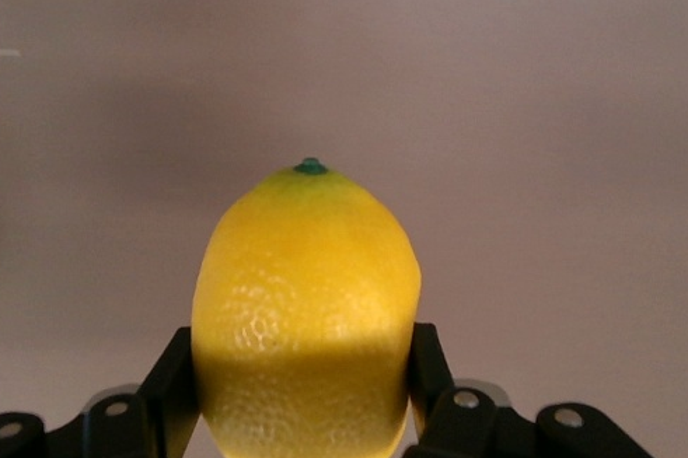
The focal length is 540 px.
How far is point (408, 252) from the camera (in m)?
0.142
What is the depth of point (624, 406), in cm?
48.2
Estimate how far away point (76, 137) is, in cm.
38.3
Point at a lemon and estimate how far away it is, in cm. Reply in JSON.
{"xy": [304, 306], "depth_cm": 11.9}
